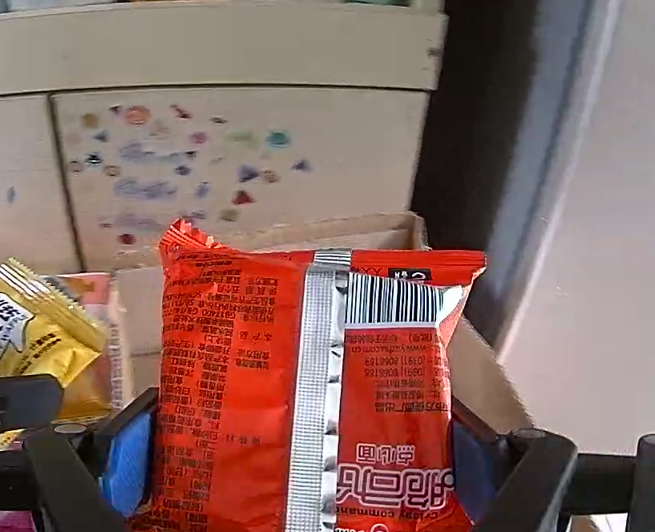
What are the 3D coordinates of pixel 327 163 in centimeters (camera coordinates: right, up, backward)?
(0.0, 7.5, -43.2)

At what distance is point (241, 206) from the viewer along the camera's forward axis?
1.467ft

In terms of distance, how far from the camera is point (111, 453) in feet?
0.32

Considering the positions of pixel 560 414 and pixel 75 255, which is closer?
pixel 75 255

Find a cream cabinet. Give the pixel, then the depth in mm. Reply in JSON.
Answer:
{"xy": [109, 62], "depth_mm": 360}

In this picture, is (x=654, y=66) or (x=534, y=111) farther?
(x=534, y=111)

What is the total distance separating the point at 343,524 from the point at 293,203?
0.36 meters

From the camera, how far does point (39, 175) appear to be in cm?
40.3

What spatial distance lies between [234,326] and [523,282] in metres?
0.32

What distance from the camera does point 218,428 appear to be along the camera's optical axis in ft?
0.39

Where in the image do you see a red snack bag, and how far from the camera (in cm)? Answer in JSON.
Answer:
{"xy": [309, 398], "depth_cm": 12.2}

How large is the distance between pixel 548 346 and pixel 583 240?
0.10 metres

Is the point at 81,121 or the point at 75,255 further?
the point at 75,255

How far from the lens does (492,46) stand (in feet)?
1.50

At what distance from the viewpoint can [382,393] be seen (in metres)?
0.12

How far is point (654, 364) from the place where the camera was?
478 millimetres

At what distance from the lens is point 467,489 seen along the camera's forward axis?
4.26 inches

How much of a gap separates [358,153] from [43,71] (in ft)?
0.76

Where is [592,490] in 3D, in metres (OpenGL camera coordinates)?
(0.042, -0.035, -0.082)
